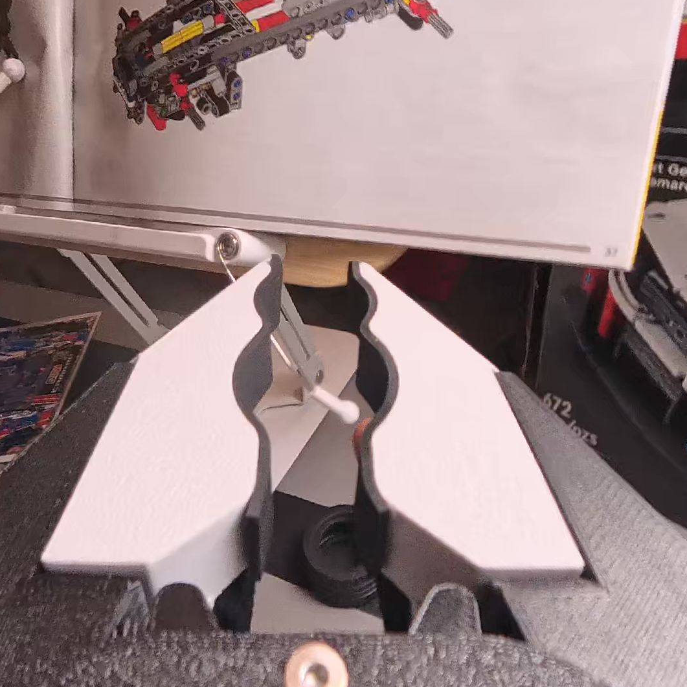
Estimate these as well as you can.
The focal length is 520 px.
* **lens-to-point <469, 308> distance:** 138.2 cm
* **larger camera distance point <242, 102> or point <531, 505>:** point <242, 102>
* **point <357, 621> depth from viewpoint:** 25.1 cm
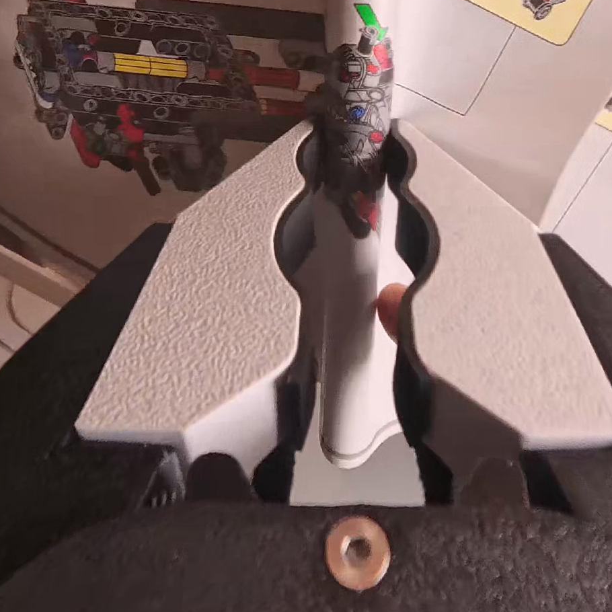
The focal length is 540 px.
* **lens-to-point <243, 360> distance:** 7.7 cm
* **larger camera distance point <390, 420> or point <519, 465>:** point <390, 420>
* **point <129, 391> depth from viewpoint:** 7.5 cm
